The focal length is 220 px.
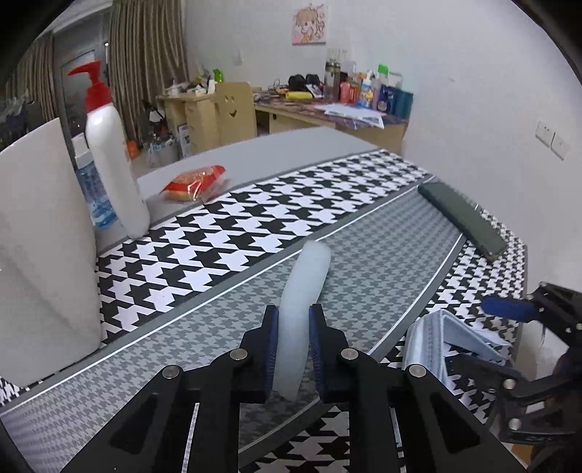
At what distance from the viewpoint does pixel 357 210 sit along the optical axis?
261mm

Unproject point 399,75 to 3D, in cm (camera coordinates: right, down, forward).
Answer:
(50.9, -85.0, 72.2)

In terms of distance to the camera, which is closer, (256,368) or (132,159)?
(256,368)

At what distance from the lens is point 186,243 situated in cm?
21.2

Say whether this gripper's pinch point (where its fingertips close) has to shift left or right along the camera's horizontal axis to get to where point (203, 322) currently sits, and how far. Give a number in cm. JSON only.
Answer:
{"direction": "left", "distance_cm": 6.8}

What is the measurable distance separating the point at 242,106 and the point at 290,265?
0.921 m

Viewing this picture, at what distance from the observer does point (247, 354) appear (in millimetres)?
75

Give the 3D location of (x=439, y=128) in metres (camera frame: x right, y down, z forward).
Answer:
(0.674, -0.574, 0.743)

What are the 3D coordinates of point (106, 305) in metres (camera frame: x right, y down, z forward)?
(-0.178, 0.049, 0.154)

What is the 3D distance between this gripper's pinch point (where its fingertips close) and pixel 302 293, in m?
0.016

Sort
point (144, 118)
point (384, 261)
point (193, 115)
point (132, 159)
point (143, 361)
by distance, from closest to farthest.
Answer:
point (143, 361) < point (384, 261) < point (193, 115) < point (144, 118) < point (132, 159)

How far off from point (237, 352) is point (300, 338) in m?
0.056

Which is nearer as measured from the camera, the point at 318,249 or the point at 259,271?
the point at 318,249

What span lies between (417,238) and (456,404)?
22.2 centimetres

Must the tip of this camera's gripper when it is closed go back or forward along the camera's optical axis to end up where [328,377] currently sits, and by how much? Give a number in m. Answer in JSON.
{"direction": "back", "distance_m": 0.062}

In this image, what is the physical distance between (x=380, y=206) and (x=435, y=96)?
0.921 metres

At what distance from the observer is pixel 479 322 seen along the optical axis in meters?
0.157

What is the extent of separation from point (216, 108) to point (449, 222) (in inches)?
50.82

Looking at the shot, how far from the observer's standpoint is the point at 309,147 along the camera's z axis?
397 mm

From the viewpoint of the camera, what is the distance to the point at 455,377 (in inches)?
4.77

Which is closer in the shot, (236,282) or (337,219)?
(236,282)

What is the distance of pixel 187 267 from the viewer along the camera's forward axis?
0.629ft

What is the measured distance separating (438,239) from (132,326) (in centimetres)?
33.6

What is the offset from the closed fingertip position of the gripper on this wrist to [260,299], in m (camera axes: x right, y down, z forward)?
(-0.025, 0.002, 0.044)

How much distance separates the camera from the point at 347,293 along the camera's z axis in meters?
0.182

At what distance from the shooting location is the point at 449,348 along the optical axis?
0.129 metres

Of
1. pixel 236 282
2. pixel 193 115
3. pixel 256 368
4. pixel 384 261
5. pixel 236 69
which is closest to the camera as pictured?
pixel 256 368
